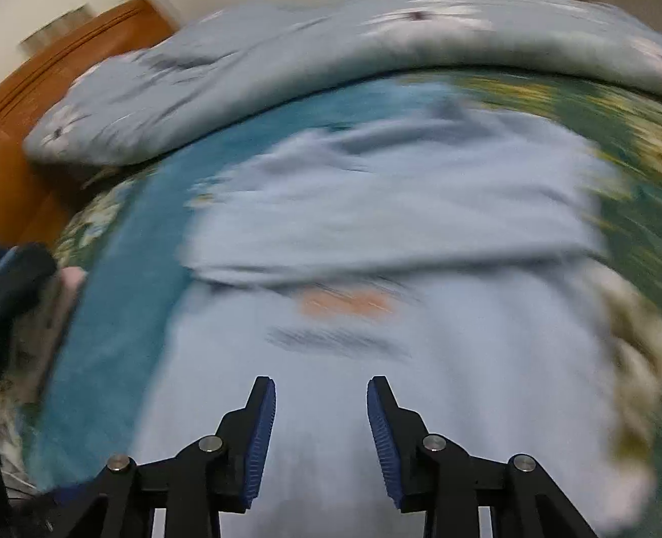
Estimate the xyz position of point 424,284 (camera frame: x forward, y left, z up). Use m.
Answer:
(0.197, -0.061, -0.009)

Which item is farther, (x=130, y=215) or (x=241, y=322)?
(x=130, y=215)

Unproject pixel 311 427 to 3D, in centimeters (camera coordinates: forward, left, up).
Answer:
(17.3, 1.2, -9.7)

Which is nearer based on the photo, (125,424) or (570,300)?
(570,300)

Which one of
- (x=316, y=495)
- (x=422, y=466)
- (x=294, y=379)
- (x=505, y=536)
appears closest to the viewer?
(x=505, y=536)

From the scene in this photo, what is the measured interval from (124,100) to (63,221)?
436 mm

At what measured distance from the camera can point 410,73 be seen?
0.38m

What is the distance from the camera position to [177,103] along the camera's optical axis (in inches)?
20.64

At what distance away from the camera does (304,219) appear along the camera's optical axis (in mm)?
271

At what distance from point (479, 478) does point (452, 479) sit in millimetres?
12

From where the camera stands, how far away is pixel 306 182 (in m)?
0.30

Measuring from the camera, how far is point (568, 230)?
16.6 centimetres

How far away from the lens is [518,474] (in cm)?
5.7

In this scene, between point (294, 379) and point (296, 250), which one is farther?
point (296, 250)

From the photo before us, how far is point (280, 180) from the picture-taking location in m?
0.32

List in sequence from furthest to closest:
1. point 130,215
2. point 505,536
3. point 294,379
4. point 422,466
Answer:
point 130,215
point 294,379
point 422,466
point 505,536

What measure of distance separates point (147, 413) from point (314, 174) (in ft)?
0.93

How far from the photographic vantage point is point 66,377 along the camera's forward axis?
0.31m

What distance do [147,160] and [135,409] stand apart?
556 millimetres

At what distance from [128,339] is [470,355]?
0.35 m

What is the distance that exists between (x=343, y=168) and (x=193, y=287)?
18.5 centimetres

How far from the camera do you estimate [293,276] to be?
0.781ft

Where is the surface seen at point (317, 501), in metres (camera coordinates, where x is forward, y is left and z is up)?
(0.144, 0.007, -0.135)
